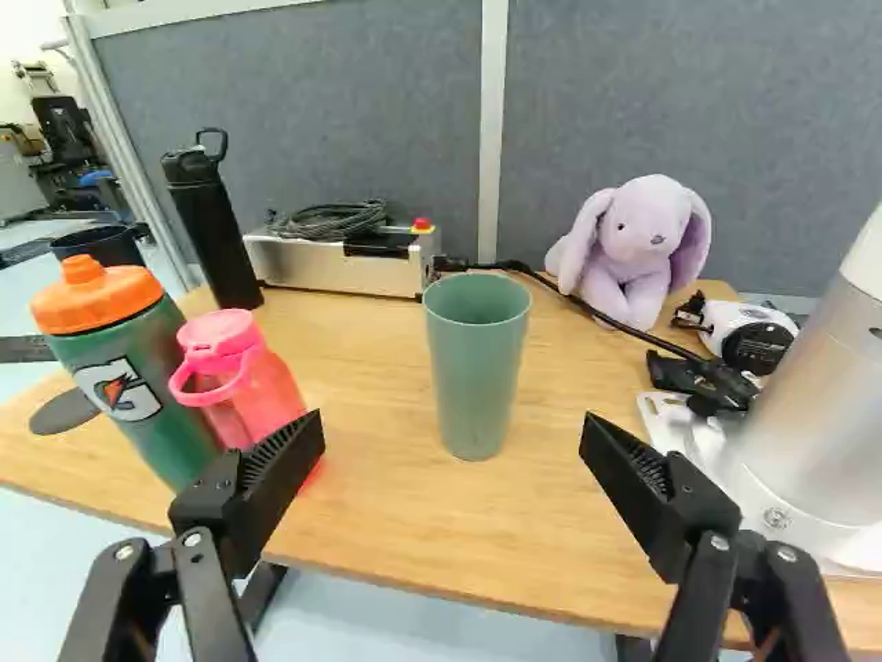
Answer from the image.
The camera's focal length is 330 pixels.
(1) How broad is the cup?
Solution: About 6.8 cm
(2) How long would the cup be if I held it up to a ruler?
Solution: About 17.3 cm
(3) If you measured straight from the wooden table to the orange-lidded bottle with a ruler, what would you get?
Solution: About 19.5 cm
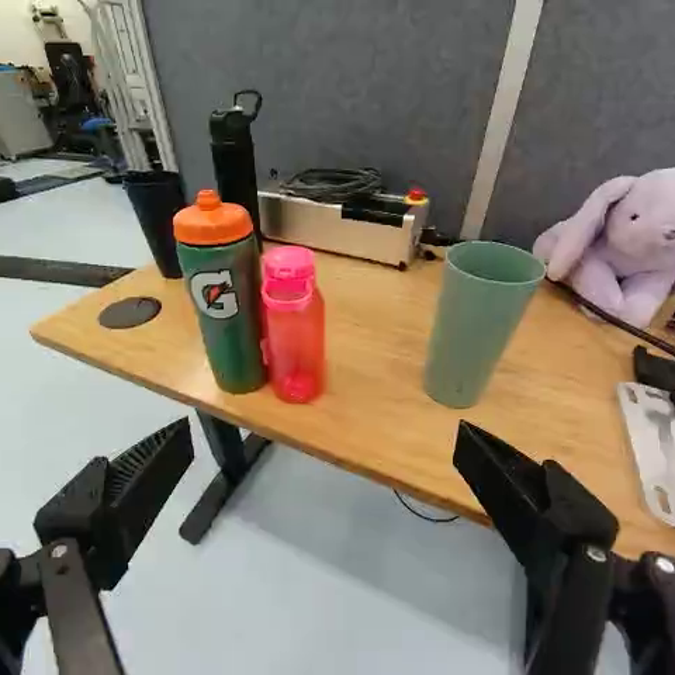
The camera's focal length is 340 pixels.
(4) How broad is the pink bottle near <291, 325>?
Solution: About 5.9 cm
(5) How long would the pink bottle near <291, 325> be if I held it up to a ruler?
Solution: About 16.5 cm
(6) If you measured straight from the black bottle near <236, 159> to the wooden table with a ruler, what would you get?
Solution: About 49.3 cm
